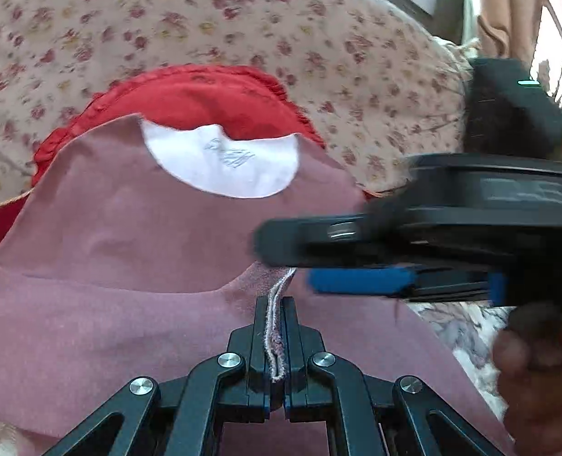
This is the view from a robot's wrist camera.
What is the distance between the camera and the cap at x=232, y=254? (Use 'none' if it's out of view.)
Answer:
none
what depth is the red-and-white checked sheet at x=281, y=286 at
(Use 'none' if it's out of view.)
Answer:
none
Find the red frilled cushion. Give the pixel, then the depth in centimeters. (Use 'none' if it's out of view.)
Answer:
x=203, y=96, 28.7 centimeters
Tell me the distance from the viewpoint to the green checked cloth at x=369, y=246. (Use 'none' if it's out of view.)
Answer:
none
